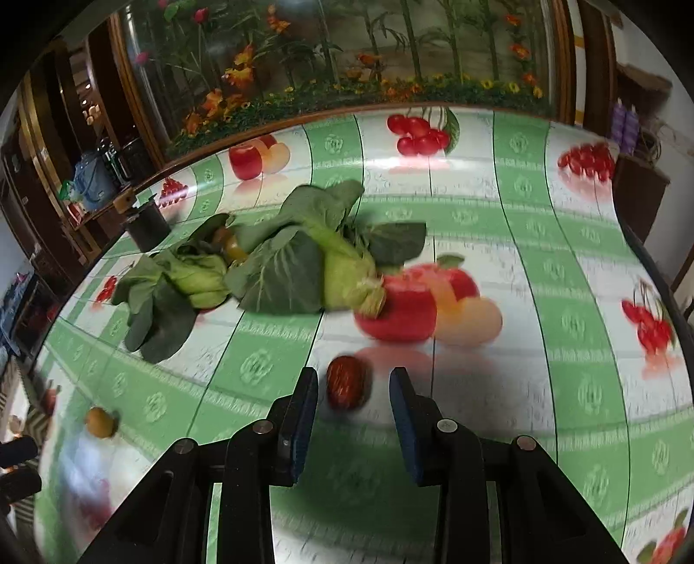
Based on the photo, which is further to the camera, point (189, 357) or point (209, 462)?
point (189, 357)

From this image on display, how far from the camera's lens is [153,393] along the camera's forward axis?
14.3cm

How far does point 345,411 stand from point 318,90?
108.6 centimetres

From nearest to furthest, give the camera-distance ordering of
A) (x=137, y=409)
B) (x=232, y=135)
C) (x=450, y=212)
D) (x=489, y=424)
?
1. (x=489, y=424)
2. (x=137, y=409)
3. (x=450, y=212)
4. (x=232, y=135)

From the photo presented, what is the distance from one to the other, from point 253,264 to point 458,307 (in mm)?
133

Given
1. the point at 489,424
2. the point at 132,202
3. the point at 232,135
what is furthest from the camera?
the point at 232,135

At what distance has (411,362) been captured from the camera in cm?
13.4

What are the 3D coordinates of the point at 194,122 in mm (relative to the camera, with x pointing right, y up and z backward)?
(-692, 834, -829)

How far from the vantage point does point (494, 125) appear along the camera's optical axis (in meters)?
0.184

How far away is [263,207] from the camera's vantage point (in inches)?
10.79

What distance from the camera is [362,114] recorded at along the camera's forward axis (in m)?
0.217

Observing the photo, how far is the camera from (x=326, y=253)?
5.48 inches

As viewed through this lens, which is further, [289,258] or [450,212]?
[450,212]

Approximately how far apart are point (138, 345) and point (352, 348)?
0.178 metres

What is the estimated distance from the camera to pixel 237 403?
5.24 inches

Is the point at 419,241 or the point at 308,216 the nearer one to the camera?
the point at 308,216

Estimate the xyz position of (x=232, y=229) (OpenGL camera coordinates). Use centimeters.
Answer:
(-11.4, 7.7, -23.6)

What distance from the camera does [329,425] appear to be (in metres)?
0.119

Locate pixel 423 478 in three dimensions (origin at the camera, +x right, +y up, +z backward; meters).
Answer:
(0.021, -0.048, -0.063)

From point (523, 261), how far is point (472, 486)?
0.562ft

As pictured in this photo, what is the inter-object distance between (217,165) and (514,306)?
375 millimetres

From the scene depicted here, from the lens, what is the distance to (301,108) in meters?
0.802

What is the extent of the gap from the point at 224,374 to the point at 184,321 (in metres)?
0.066
